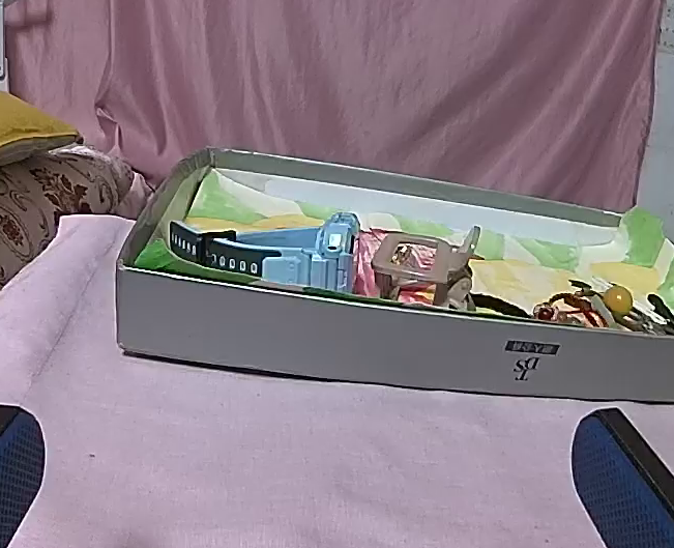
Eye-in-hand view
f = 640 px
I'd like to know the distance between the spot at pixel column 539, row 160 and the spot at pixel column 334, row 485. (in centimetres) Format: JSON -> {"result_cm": 138}
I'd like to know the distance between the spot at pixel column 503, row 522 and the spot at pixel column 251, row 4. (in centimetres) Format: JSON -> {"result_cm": 133}
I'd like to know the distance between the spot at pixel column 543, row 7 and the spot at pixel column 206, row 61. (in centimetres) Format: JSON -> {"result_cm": 78}
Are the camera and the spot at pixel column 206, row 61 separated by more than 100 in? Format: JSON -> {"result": false}
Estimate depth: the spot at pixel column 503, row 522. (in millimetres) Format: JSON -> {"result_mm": 189}
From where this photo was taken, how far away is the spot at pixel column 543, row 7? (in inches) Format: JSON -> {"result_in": 51}
